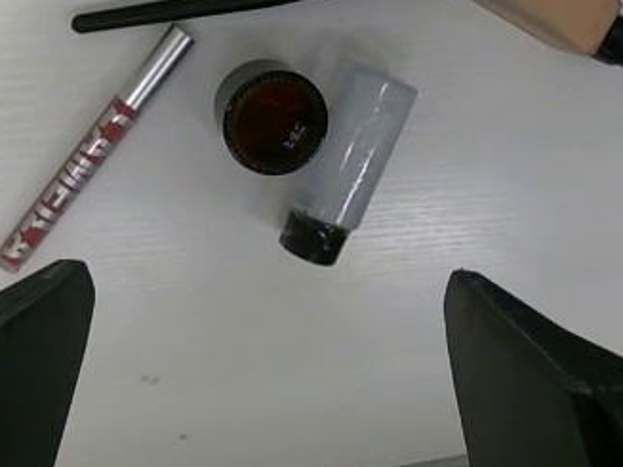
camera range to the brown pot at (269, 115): 31.4 centimeters
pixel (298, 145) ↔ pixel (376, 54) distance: 6.3 centimeters
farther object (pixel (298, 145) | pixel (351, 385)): pixel (351, 385)
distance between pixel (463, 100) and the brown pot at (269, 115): 10.8 centimeters
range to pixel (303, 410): 41.3 centimeters
